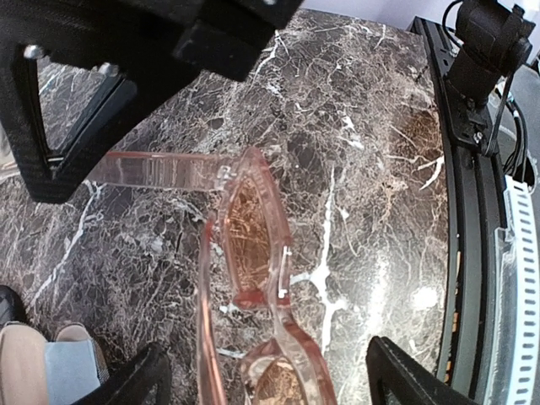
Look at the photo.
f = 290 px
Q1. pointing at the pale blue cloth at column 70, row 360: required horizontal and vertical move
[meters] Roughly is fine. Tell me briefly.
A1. Translate 0.15 meters left and 0.09 meters down.

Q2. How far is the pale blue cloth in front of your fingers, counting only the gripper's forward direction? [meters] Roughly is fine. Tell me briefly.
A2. Something like 0.04 meters.

